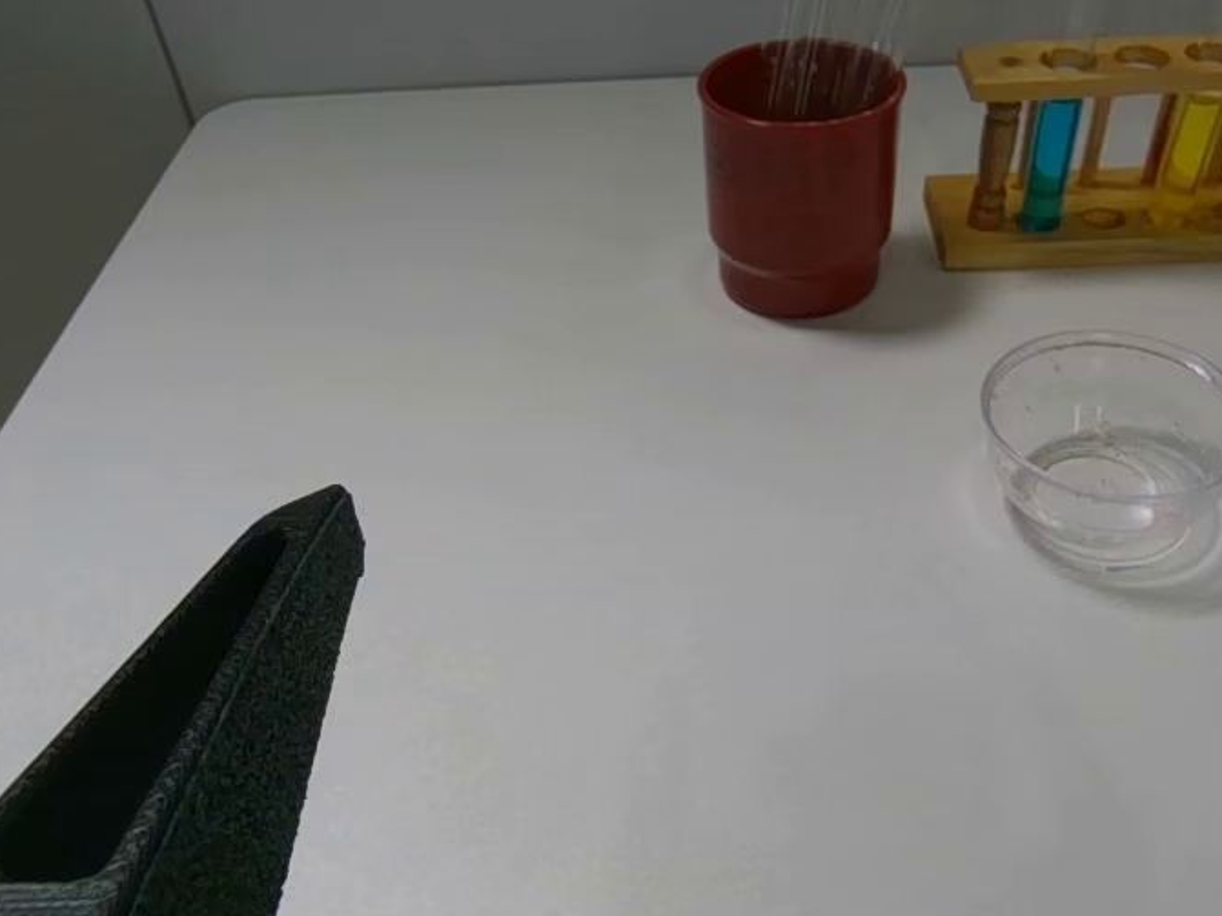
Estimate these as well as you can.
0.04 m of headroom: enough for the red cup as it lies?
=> No.
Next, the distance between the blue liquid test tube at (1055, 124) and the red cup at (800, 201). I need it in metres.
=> 0.121 m.
